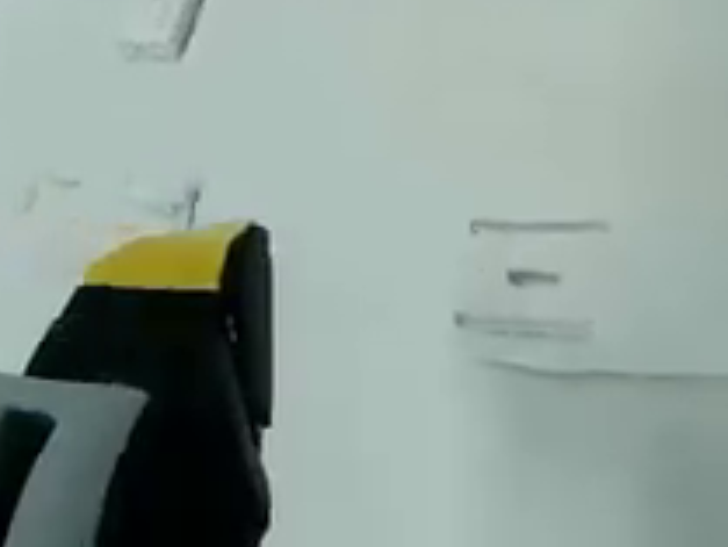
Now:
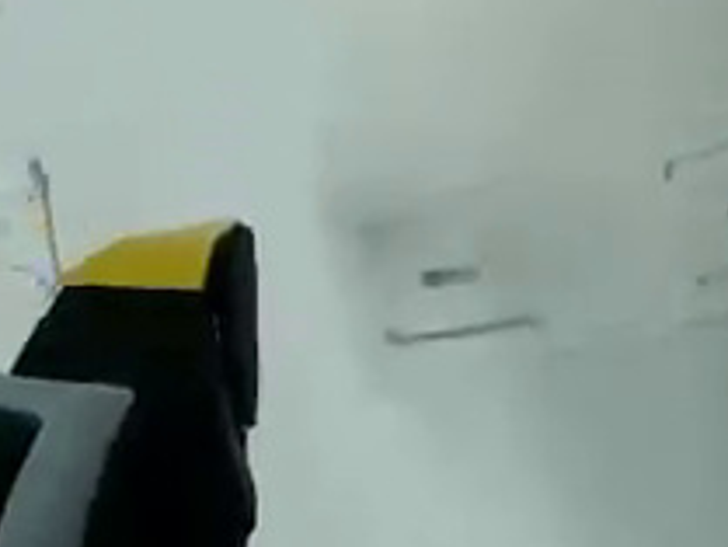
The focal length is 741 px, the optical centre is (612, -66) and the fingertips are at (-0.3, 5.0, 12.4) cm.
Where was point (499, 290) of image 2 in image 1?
[577, 315]
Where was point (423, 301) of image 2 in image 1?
[510, 320]
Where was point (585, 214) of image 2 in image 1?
[666, 260]
